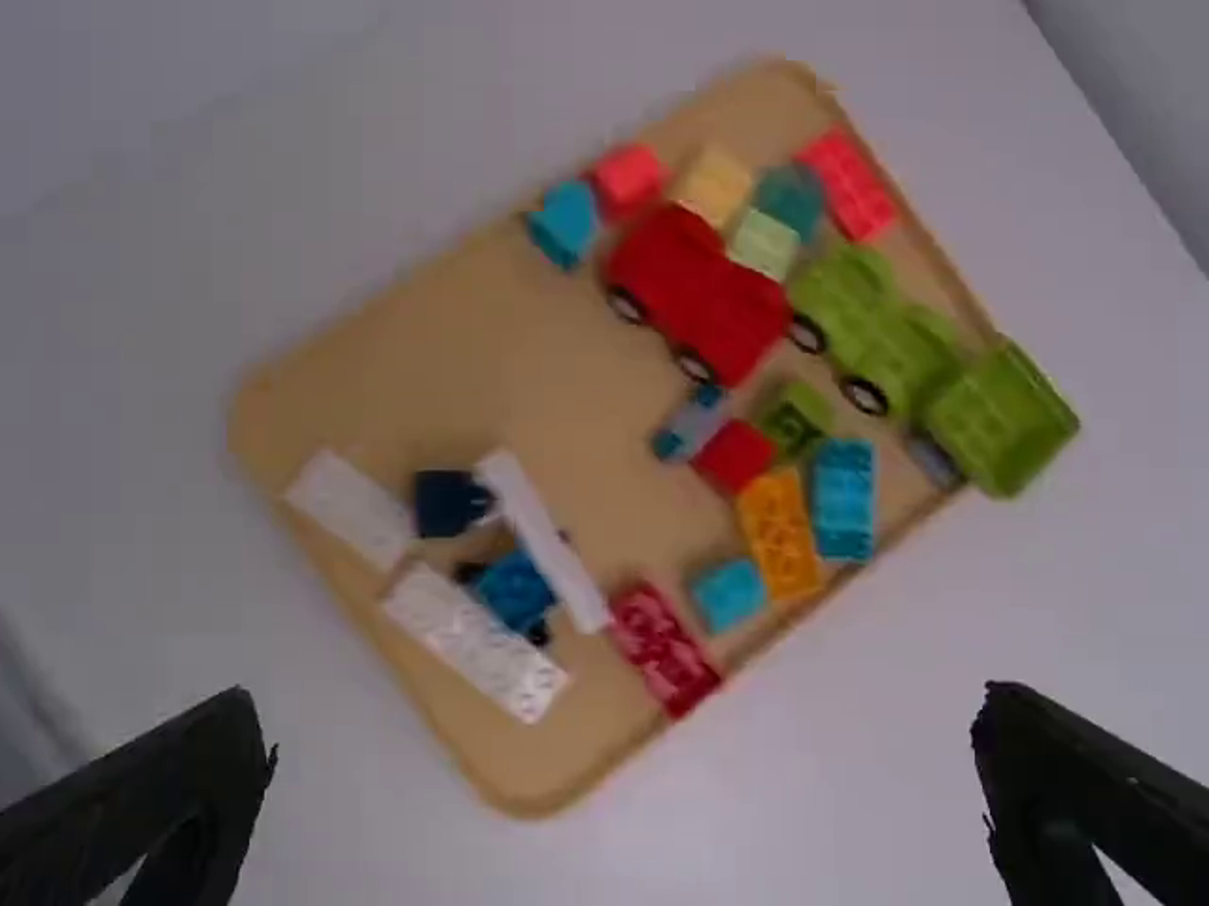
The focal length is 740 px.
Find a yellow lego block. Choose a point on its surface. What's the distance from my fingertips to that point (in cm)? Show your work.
Where the fingertips would meet: pixel (624, 727), depth ≈ 9.5 cm
Yellow lego block: pixel (775, 520), depth ≈ 38.3 cm
Forward = object depth - fingertip depth = 38.3 - 9.5 = 28.8 cm
Right of the fingertips ≈ 8.0 cm
Down from the fingertips ≈ -0.3 cm
Straight-line distance = √(forward² + right² + down²) = √(28.8² + 8.0² + (-0.3)²) = 29.9 cm
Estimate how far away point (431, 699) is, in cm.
36.9
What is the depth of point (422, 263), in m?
0.396
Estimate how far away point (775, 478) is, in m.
0.385
